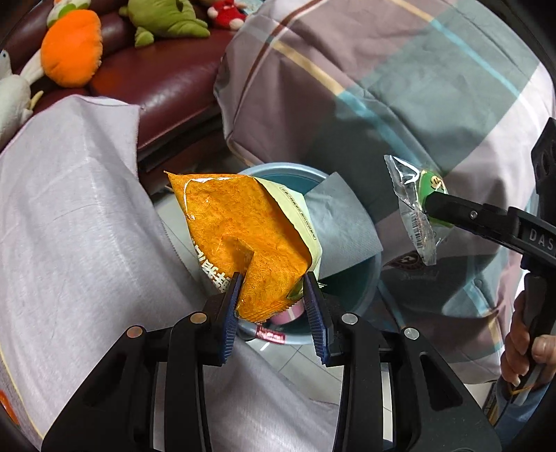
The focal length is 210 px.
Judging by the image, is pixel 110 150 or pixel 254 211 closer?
pixel 254 211

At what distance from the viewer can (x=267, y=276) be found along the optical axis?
4.22 inches

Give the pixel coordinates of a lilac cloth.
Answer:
[70,208]

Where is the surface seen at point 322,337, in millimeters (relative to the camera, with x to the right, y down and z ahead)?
(19, 42, 72)

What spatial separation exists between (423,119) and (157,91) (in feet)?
1.60

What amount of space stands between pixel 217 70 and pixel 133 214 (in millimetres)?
421

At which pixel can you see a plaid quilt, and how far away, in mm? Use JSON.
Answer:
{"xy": [382, 70], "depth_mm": 186}

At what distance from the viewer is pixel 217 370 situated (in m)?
0.13

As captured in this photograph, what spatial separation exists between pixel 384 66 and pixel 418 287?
1.127 feet

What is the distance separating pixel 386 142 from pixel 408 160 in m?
0.03

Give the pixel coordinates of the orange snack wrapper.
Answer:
[243, 226]

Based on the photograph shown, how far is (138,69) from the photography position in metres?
0.37

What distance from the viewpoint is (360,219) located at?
284mm

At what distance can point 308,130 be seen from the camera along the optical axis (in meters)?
0.28

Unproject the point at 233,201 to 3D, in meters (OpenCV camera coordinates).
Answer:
(-0.022, -0.014, 0.119)

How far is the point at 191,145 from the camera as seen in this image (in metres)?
0.53

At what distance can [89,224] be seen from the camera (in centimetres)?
13.8

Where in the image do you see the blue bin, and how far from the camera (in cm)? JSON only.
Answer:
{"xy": [278, 169], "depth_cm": 28.4}

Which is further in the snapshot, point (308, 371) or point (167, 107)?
point (308, 371)

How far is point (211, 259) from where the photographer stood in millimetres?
117

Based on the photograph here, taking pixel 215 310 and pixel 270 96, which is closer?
pixel 215 310
